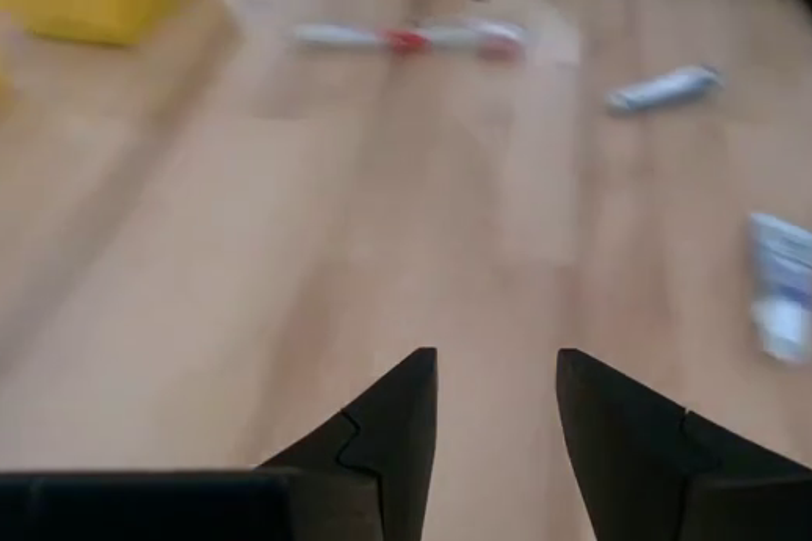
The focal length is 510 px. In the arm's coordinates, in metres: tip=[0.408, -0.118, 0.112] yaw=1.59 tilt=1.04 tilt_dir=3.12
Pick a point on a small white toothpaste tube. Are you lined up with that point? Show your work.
Small white toothpaste tube: pixel (786, 245)
Spot straight below the gripper: (462, 519)
Gap right in the image ~ 0.174 m
Gap up in the image ~ 0.134 m
Image right, in the arm's axes = (cos(yaw), sin(yaw)) = (cos(1.59), sin(1.59)) = (-0.019, 1.000)
Image up, in the arm's axes = (-sin(yaw), cos(yaw)) = (-1.000, -0.019)
Move = gap right * image right + gap up * image up = 0.174 * (-0.019, 1.000) + 0.134 * (-1.000, -0.019) = (-0.137, 0.171) m
Goal = tip + move = (0.408, -0.118) + (-0.137, 0.171) = (0.271, 0.053) m
Distance to move = sqrt((-0.137)**2 + 0.171**2) = 0.219 m
Lined up (within 0.02 m)? 0.219 >= 0.02, so no
